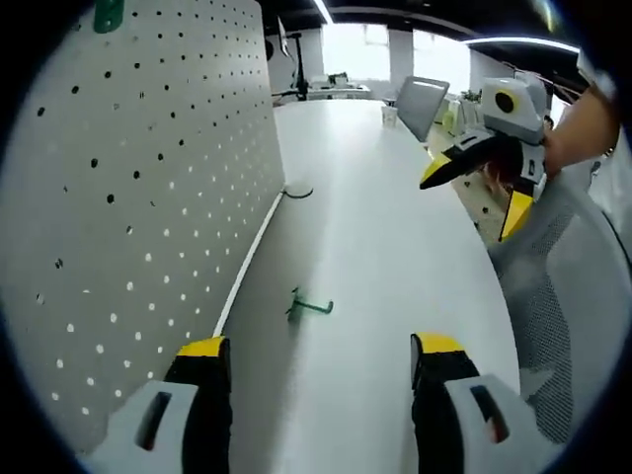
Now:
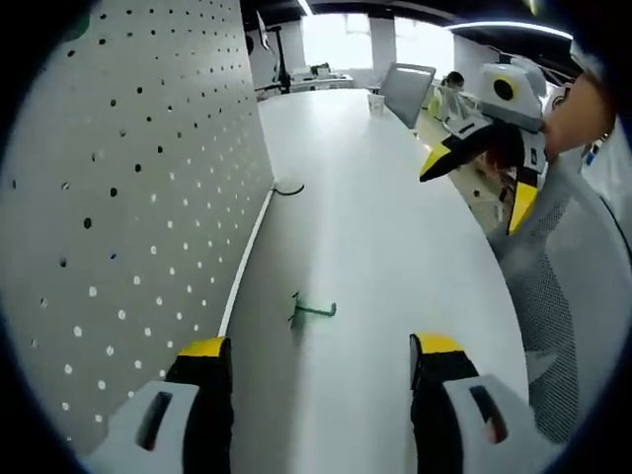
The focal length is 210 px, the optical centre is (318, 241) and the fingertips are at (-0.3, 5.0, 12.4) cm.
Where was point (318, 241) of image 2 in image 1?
[322, 243]
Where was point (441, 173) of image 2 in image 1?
[442, 182]
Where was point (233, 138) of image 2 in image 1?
[248, 140]
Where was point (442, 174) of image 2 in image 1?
[443, 183]
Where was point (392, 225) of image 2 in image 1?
[394, 232]
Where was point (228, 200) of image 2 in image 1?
[240, 197]
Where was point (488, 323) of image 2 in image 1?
[483, 330]
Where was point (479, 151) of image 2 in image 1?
[481, 162]
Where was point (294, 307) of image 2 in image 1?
[292, 301]
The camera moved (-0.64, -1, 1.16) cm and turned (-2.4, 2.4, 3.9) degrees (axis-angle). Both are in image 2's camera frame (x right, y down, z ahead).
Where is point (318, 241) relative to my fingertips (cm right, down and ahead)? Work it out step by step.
Match in image 1: (322, 243)
Lens distortion: small
Without the rotation = (322, 243) rotated by (2.4, -2.4, -3.9) degrees = (313, 234)
Parallax in y = 234 - 241 = -7 px, too small to triangulate
Depth by eye: about 27.8 cm
Right of the camera = (x - centre x) * depth / focal length = (318 - 318) * 27.8 / 210 = 0.0 cm
Down from the camera = (y - centre y) * depth / focal length = (241 - 241) * 27.8 / 210 = 0.0 cm
From the fingertips = (right, down, depth) - fingertips = (0.0, 0.0, 27.8) - (-0.3, 5.0, 12.4) = (0.3, -5.0, 15.4) cm
Would closing now pinch that exact spot? no
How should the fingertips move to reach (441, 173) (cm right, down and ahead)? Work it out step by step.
Match in image 1: (442, 182)
Lens distortion: large, but it has little effect on this depth
Without the rotation = (442, 182) rotated by (2.4, -2.4, -3.9) degrees = (427, 166)
Parallax in x = 427 - 441 = -14 px
Pixels from centre = 427 - 318 = 109 px
Depth = (focal length * move right - pixels from centre * move ahead) / parallax = (210 * (-0.64) - 109 * 1.16) / (-14) = (-134.4 - 126.44) / (-14) = -260.84 / (-14) = 18.6 cm
Right of the camera: about 13.1 cm
Down from the camera: about -7.2 cm
From the fingertips = (right, down, depth) - fingertips = (13.1, -7.2, 18.6) - (-0.3, 5.0, 12.4) = (13.4, -12.2, 6.2) cm
Would closing now pinch that exact spot? no
